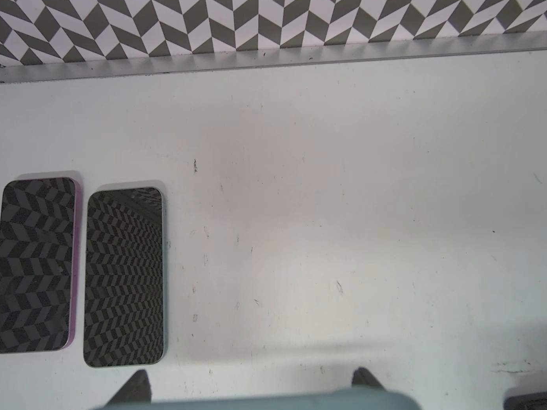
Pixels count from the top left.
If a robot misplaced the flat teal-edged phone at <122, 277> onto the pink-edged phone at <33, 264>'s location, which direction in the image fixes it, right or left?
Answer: Right.
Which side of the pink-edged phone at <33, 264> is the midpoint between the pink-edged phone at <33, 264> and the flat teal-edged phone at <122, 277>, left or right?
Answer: Right.
